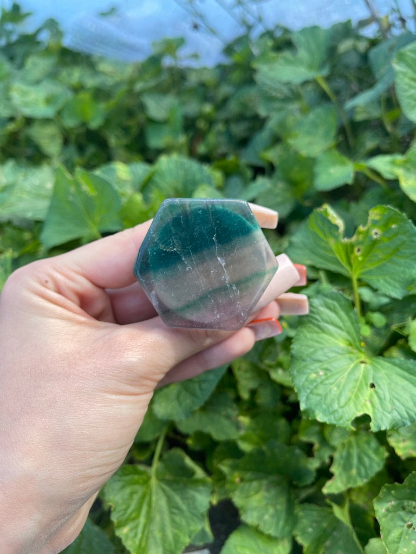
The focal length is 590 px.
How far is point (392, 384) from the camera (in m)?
0.293
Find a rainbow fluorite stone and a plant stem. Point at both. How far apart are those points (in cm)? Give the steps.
Rainbow fluorite stone: at (205, 262), depth: about 25.8 cm
Plant stem: at (338, 107), depth: about 46.8 cm
Difference in the image plane: about 16.5 cm
Depth difference = 46.8 - 25.8 = 21.0 cm
Total distance = sqrt(difference in the image plane^2 + depth difference^2) = sqrt(16.5^2 + 21.0^2) = 26.7 cm
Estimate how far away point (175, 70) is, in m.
0.635
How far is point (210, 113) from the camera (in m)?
0.584
